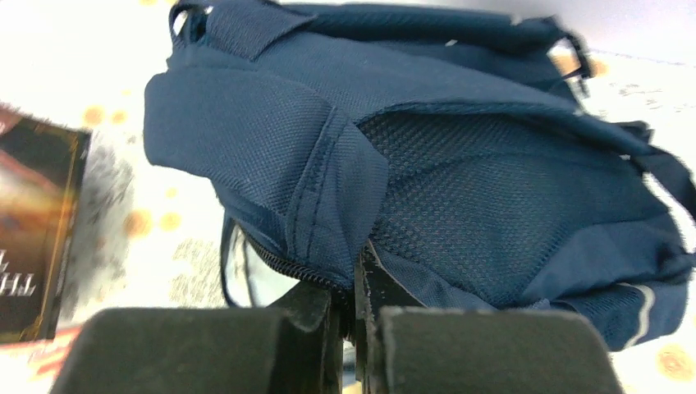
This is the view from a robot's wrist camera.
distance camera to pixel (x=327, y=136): 11 centimetres
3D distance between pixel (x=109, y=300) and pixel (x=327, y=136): 43 centimetres
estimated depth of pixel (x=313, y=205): 11 centimetres
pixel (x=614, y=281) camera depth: 21 centimetres
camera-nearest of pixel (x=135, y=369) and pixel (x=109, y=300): pixel (x=135, y=369)
